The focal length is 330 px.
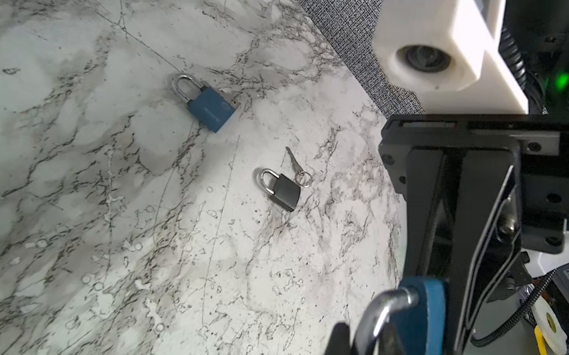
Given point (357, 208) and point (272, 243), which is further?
point (357, 208)

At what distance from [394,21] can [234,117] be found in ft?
0.967

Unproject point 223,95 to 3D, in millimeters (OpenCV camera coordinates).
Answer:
(-63, -87, 388)

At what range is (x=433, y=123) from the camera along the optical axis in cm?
16.0

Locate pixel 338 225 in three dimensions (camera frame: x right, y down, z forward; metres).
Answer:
(0.070, 0.056, 0.412)

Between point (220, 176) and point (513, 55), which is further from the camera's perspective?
point (220, 176)

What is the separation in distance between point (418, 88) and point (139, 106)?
26.9 cm

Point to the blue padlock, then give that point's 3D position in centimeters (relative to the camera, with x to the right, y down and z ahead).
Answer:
(428, 326), at (5.2, 5.0, 11.3)

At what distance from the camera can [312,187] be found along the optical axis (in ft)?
1.358

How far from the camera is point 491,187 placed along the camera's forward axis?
12.5cm

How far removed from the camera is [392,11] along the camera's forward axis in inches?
4.10

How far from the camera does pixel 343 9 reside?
0.628 metres

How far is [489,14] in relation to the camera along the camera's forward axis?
4.25 inches

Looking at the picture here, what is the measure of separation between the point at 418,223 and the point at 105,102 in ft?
0.893

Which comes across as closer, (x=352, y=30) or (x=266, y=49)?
(x=266, y=49)

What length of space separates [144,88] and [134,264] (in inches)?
5.90

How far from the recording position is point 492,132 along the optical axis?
144 mm

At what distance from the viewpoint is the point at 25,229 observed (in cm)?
24.5
